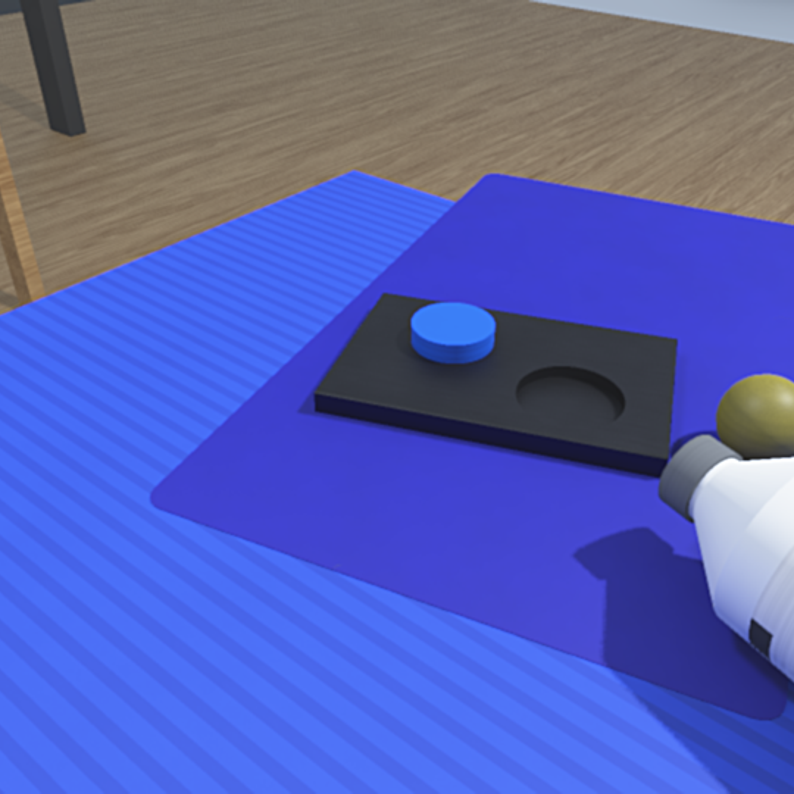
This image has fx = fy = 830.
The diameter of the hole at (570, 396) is 5.1 centimetres.
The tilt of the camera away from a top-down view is 54 deg.
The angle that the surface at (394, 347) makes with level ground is 0 deg.
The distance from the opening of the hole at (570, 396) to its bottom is 0.6 centimetres.
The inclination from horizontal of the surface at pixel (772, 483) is 42 deg.
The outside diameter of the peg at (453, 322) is 4.2 centimetres.
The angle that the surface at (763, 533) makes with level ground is 51 deg.
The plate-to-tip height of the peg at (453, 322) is 1.0 centimetres.
